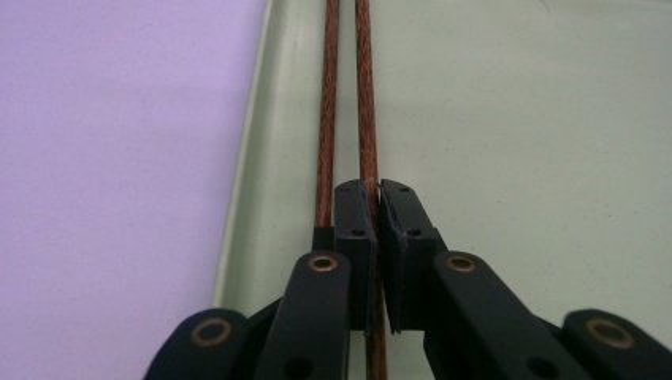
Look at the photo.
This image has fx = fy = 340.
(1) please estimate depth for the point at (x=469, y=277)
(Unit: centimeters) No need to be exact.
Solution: 7 centimeters
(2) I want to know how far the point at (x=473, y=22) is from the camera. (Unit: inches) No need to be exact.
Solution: 7 inches
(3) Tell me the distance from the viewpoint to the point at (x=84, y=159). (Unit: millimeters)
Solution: 125 millimeters
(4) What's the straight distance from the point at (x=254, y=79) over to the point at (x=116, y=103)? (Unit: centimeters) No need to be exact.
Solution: 6 centimeters
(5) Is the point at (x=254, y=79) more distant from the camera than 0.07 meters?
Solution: yes
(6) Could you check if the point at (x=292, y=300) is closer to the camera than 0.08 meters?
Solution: yes
